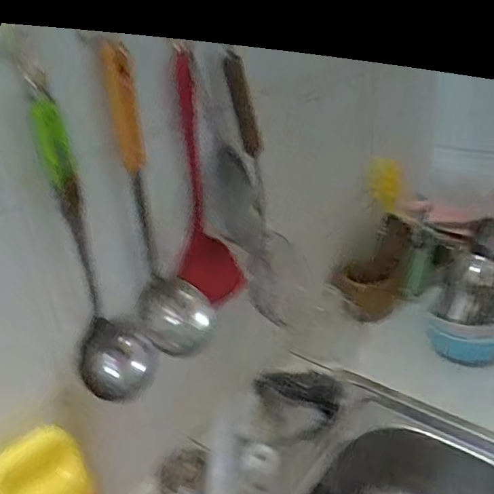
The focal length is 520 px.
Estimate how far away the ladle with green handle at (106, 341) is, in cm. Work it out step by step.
Opposite edges: (29, 110), (141, 391)
True size ≈ 29.7 cm
Size in pixels = √((141 - 29)² + (391 - 110)²) = 302 px
Depth = focal length × true size / size in pixels = 520 × 29.7 / 302 = 51.1 cm
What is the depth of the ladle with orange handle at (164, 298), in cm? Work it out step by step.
Opposite edges: (99, 46), (200, 348)
True size ≈ 34.2 cm
Size in pixels = √((200 - 99)² + (348 - 46)²) = 318 px
Depth = focal length × true size / size in pixels = 520 × 34.2 / 318 = 55.9 cm
